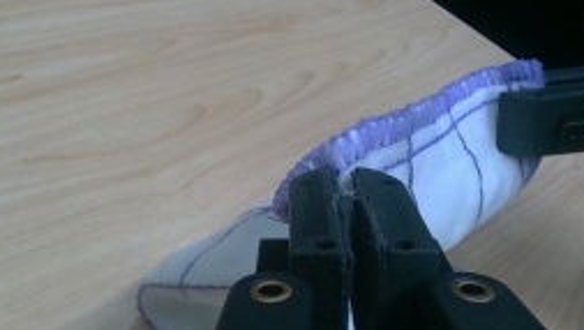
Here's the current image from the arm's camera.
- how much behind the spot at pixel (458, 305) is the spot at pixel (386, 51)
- 13.1 inches
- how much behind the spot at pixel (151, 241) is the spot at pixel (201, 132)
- 2.3 inches
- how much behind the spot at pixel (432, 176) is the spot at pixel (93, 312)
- 1.6 inches
